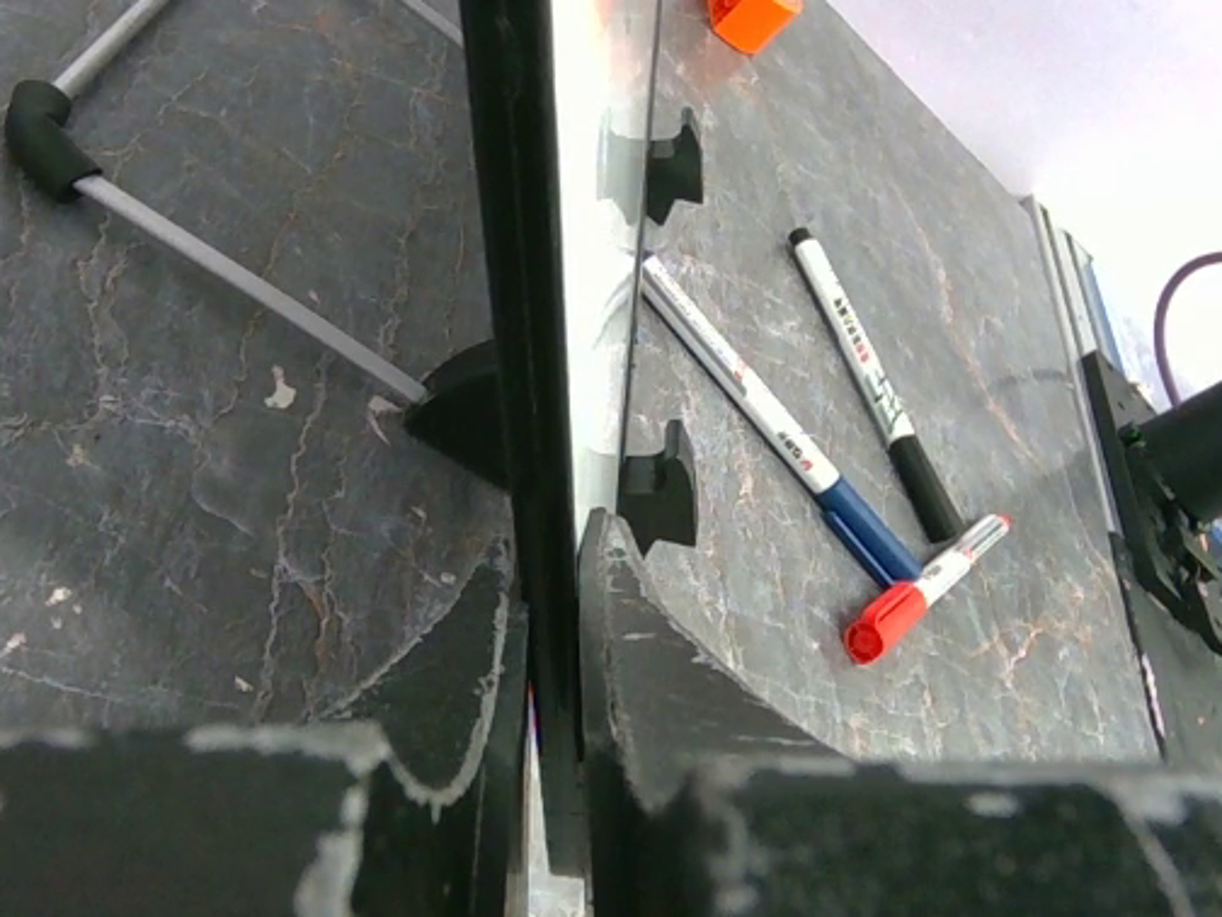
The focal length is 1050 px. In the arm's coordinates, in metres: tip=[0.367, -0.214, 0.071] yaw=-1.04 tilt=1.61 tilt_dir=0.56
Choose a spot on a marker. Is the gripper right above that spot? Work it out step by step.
Marker: pixel (922, 486)
Where the gripper would land: (348, 709)
Gap right in the image ≈ 0.211 m
Gap up in the image ≈ 0.148 m
Image right, in the arm's axes = (cos(yaw), sin(yaw)) = (cos(-1.04), sin(-1.04)) = (0.506, -0.862)
Image up, in the arm's axes = (-sin(yaw), cos(yaw)) = (0.862, 0.506)
Move = gap right × image right + gap up × image up = 0.211 × (0.506, -0.862) + 0.148 × (0.862, 0.506) = (0.234, -0.107) m
Goal = tip + move = (0.367, -0.214) + (0.234, -0.107) = (0.601, -0.321) m
Length of the move = √(0.234² + (-0.107)²) = 0.257 m
Lined up (within 0.02 m)? 0.257 ≥ 0.02, so no
